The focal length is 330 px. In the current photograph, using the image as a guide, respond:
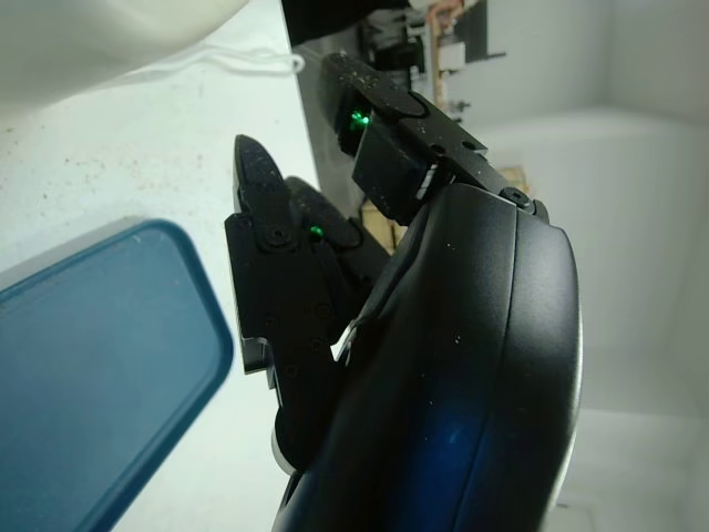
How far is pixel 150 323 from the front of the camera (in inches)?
10.12

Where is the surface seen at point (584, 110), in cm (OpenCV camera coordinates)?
(228.2, -141.2, 309.8)

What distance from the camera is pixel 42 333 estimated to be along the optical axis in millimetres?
191

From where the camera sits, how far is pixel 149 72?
0.26 meters

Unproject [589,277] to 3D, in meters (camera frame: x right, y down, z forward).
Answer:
(2.518, 0.174, 3.360)

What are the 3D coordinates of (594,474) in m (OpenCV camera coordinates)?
(2.309, 1.960, 2.976)

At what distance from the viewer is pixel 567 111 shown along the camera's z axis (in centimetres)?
313.5

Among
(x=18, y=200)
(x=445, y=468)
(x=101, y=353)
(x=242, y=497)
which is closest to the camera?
(x=445, y=468)

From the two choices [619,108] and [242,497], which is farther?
[619,108]

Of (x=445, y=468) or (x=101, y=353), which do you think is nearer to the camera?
(x=445, y=468)

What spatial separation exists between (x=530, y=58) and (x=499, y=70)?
27.5cm

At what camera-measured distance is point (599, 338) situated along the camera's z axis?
3.55m

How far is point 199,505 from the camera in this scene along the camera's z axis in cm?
30.5

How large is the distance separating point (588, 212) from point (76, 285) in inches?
154.84

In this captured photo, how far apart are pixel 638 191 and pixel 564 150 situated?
0.76 m

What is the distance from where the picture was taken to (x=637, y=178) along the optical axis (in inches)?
116.85

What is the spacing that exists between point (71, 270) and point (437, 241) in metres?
0.23

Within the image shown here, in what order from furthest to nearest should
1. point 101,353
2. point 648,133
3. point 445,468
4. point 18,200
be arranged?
1. point 648,133
2. point 101,353
3. point 18,200
4. point 445,468

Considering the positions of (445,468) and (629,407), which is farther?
(629,407)

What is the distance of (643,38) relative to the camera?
107.30 inches

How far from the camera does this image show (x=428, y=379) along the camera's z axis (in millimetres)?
56

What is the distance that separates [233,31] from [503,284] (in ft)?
1.34

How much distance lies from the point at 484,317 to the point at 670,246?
4292 millimetres
